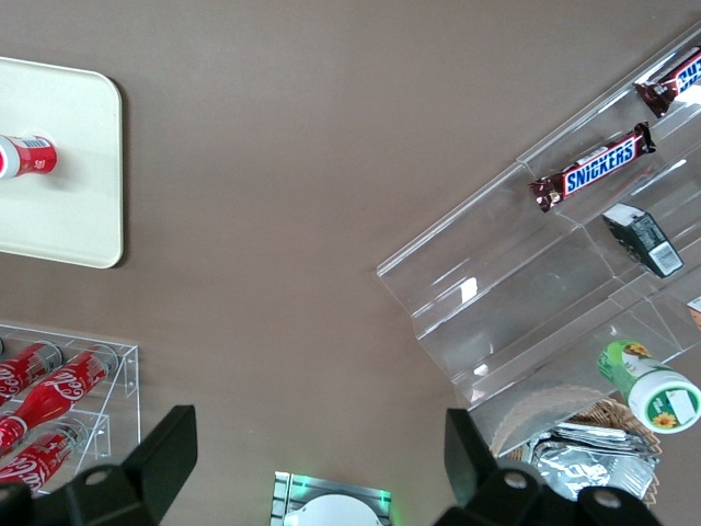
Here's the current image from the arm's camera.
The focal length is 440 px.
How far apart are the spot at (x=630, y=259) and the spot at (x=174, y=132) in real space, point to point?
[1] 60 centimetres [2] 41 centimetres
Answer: [1]
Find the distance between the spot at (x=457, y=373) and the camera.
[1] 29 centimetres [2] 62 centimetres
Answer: [2]
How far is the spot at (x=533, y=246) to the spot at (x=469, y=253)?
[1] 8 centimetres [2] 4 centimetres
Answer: [1]
